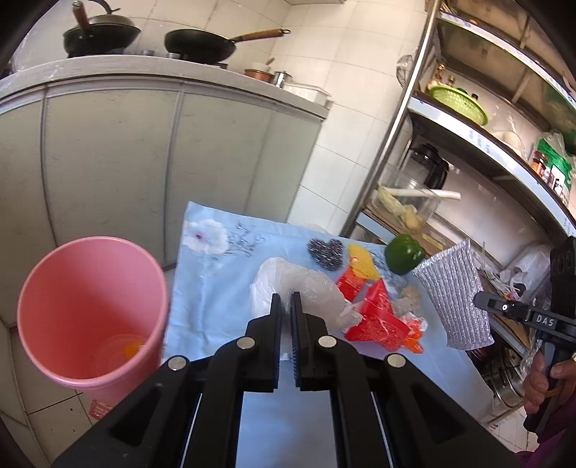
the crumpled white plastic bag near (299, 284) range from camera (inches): 5.3
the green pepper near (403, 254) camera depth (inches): 16.7
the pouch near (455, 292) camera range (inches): 7.8
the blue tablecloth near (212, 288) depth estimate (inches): 10.6
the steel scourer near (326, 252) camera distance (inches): 14.8
